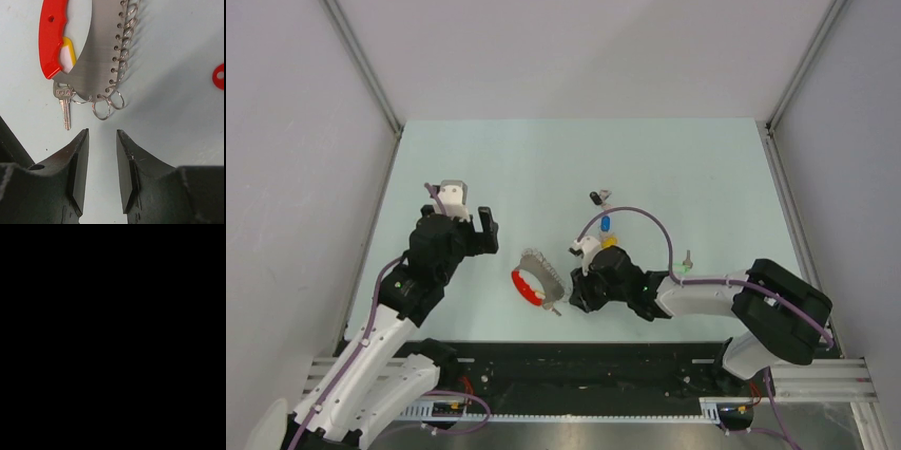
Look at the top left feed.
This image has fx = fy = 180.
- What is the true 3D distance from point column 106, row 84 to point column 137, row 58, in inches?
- around 1.4 in
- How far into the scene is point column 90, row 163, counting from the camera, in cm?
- around 18.3 cm
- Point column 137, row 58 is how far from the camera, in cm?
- around 16.4 cm
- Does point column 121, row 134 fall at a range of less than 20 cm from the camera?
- yes
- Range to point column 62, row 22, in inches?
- around 7.0 in
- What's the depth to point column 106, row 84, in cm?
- around 17.1 cm
